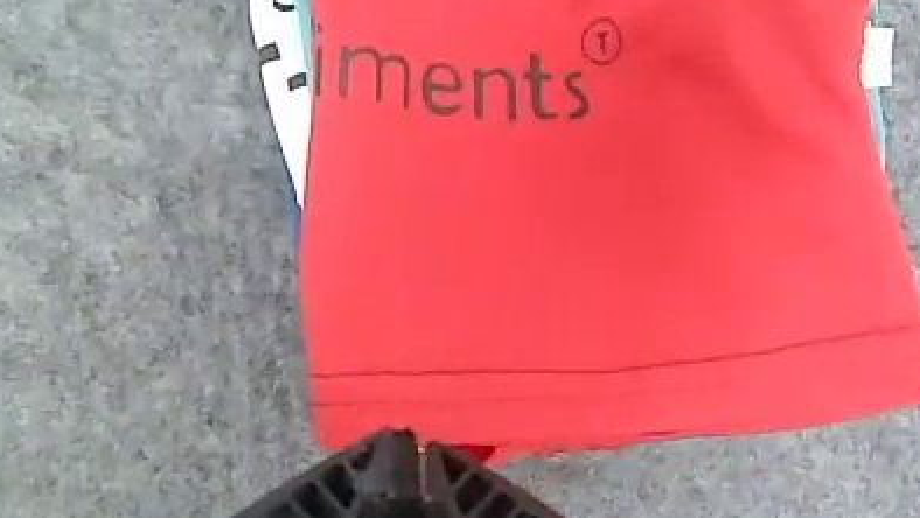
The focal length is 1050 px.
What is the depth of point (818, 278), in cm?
24.8
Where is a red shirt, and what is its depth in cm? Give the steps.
Location: (601, 222)
Endpoints: (316, 93), (862, 93)
Apparent span = 862 - 316 = 546 px
Real span ≈ 12.8 cm
Depth = focal length · real span / apparent span = 1050 · 12.8 / 546 = 24.6 cm
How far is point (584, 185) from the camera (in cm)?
25.1
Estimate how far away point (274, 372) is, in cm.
29.6
